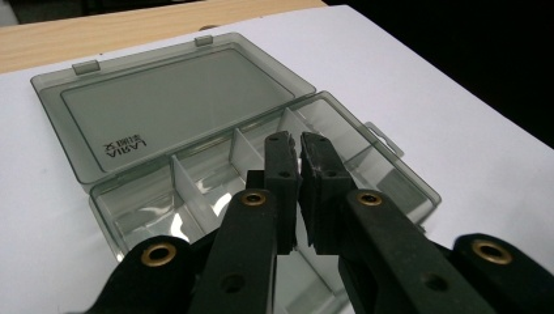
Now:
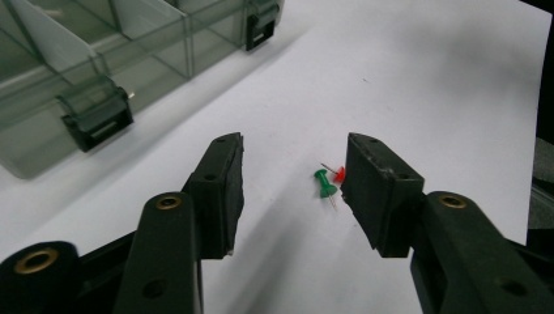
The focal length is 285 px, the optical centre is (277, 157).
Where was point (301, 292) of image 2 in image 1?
out of view
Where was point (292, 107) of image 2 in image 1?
out of view
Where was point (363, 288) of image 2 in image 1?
out of view
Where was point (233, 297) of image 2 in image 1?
out of view
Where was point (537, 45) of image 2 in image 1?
out of view
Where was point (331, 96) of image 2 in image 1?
out of view
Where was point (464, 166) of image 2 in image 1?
out of view
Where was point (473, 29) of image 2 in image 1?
out of view
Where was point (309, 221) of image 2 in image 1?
out of view
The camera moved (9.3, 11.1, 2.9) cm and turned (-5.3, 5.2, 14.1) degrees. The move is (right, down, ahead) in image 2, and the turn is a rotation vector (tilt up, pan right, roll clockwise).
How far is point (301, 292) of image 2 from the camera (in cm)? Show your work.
In image 1: out of view, so can't triangulate
Depth by eye ≈ 11.7 cm
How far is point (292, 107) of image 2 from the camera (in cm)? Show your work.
In image 1: out of view, so can't triangulate
Depth by eye ≈ 17.6 cm
